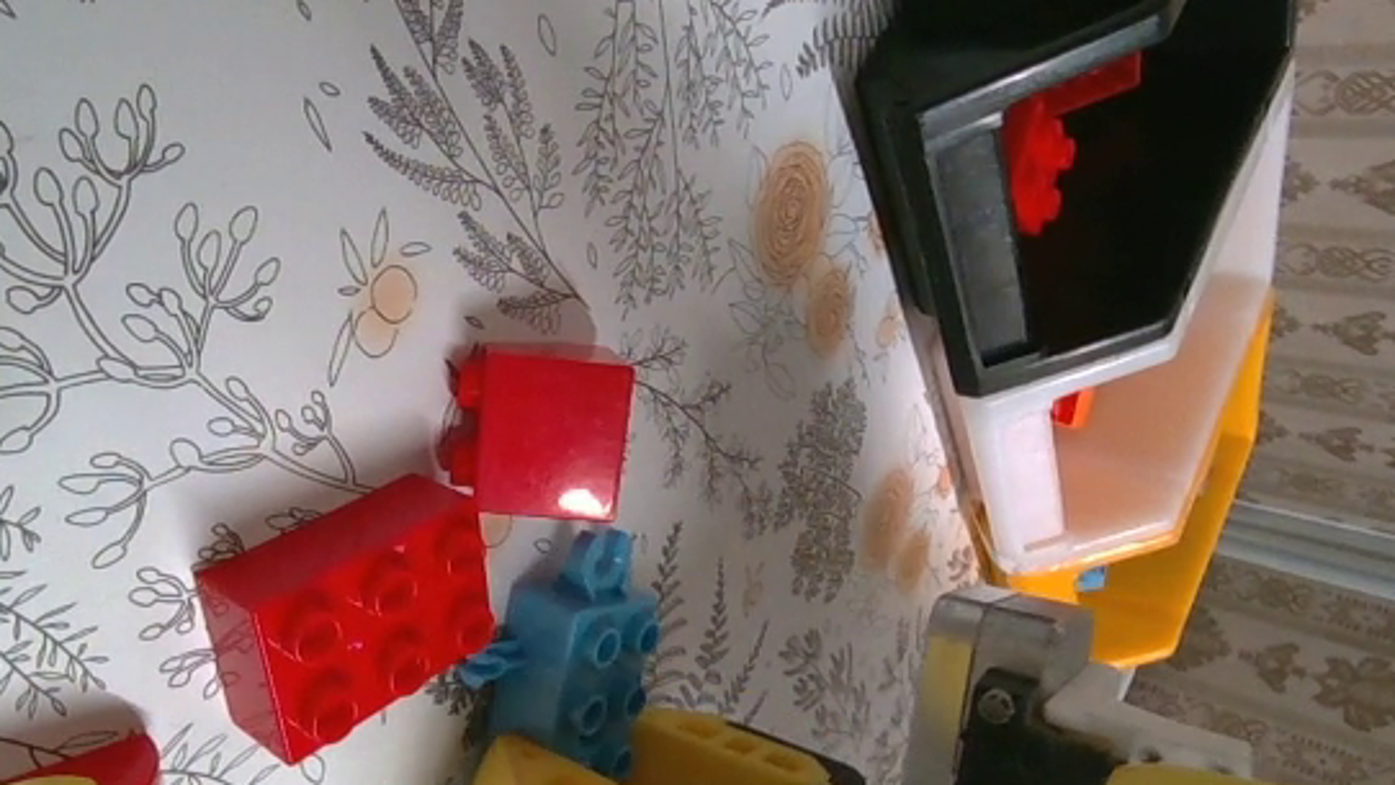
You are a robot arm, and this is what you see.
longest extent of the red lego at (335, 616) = 2 inches
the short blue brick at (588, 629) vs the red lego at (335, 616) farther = the short blue brick
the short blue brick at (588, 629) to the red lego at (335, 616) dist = 3 inches
